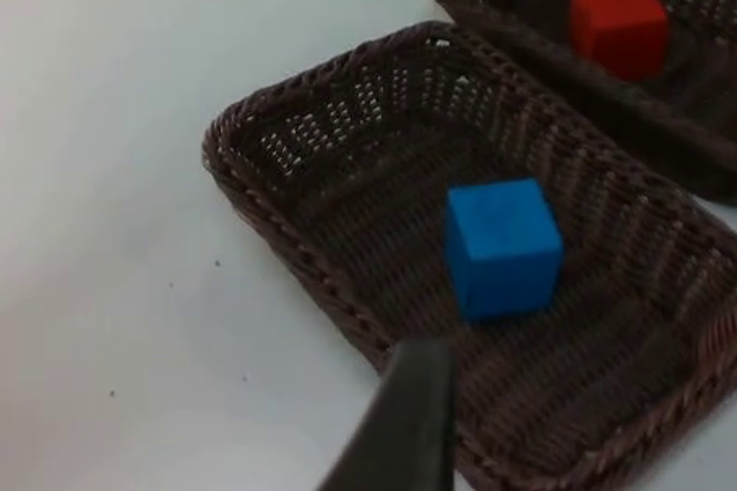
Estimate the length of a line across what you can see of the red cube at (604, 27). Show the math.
Actual size ≈ 6.2 cm
Edge pixels: (570, 27), (668, 27)
Size in pixels = 668 - 570 = 98 px
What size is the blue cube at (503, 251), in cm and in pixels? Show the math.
Actual size ≈ 6.7 cm
Edge pixels: (495, 184), (511, 312)
Size in pixels = √((511 - 495)² + (312 - 184)²) = 129 px
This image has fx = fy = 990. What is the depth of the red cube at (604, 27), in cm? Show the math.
Distance from the camera = focal length · actual size / size in pixels = 990 · 6.2 / 98 = 62.6 cm
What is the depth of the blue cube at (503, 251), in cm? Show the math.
Distance from the camera = focal length · actual size / size in pixels = 990 · 6.7 / 129 = 51.4 cm
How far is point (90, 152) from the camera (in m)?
0.612
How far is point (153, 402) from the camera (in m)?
0.491
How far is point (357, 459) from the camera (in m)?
0.084
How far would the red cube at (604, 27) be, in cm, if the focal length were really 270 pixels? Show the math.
Distance from the camera = focal length · actual size / size in pixels = 270 · 6.2 / 98 = 17.1 cm
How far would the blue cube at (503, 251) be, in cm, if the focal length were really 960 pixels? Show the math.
Distance from the camera = focal length · actual size / size in pixels = 960 · 6.7 / 129 = 49.9 cm
